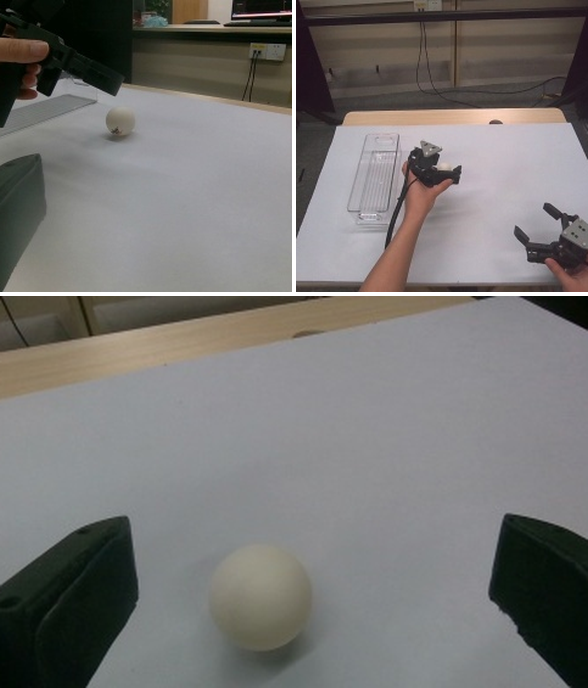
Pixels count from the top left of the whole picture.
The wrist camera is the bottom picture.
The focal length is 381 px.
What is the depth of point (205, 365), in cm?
27.9
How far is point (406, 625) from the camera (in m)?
0.17
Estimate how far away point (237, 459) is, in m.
0.22
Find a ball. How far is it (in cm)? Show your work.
Position in the image: (259, 596)
Edge pixels: (261, 545), (261, 652)
Apparent span = 652 - 545 = 107 px
True span ~ 3.9 cm
Distance from the camera = focal length * true span / apparent span = 381 * 3.9 / 107 = 13.9 cm
